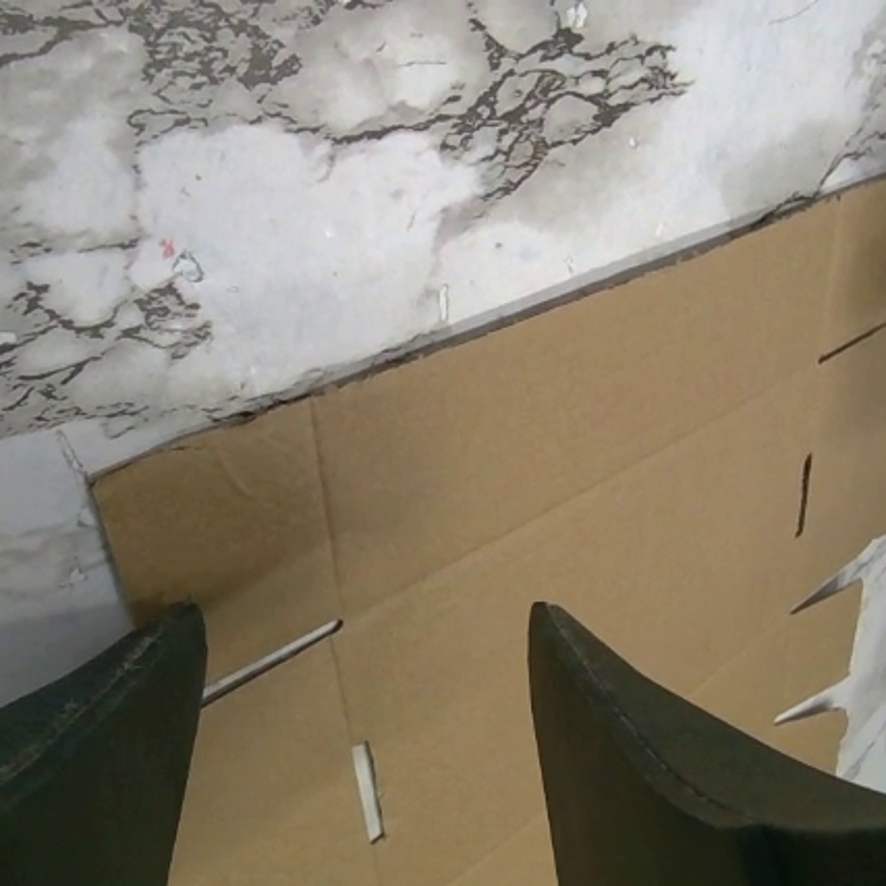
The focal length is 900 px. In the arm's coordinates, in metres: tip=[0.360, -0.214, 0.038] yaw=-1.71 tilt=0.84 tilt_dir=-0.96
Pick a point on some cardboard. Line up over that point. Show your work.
Cardboard: at (633, 461)
Where the gripper would land: (291, 580)
Gap right in the picture ≈ 0.098 m
Gap up in the picture ≈ 0.005 m
Picture right, in the arm's axes = (cos(yaw), sin(yaw)) = (cos(-1.71), sin(-1.71)) = (-0.139, -0.990)
Picture up, in the arm's axes = (-sin(yaw), cos(yaw)) = (0.990, -0.139)
Move = gap right · picture right + gap up · picture up = 0.098 · (-0.139, -0.990) + 0.005 · (0.990, -0.139) = (-0.009, -0.098) m
New position = tip + move = (0.360, -0.214) + (-0.009, -0.098) = (0.351, -0.312) m
Distance to move = √((-0.009)² + (-0.098)²) = 0.098 m
Lined up before moving (within 0.02 m)? 0.098 ≥ 0.02, so no
